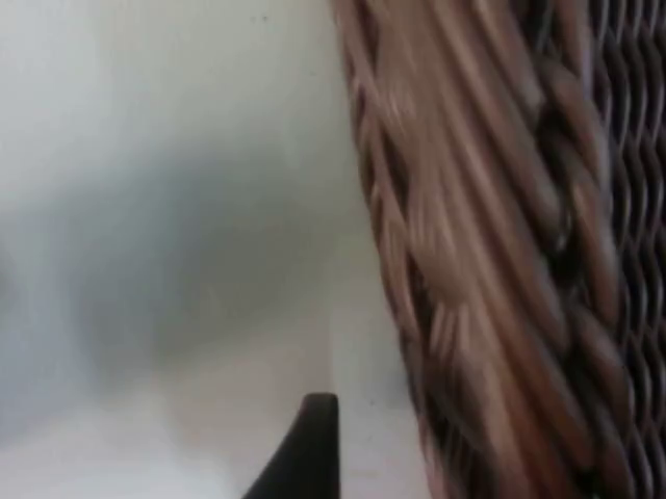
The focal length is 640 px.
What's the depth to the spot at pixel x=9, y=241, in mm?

107 millimetres, roughly.

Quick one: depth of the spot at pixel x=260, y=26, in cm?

Somewhere near 12.2 centimetres.

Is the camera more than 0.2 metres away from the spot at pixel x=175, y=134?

no

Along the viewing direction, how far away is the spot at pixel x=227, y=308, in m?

0.124 metres, roughly.

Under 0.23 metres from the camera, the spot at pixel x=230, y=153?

yes

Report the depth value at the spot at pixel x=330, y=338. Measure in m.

The depth is 0.134 metres.

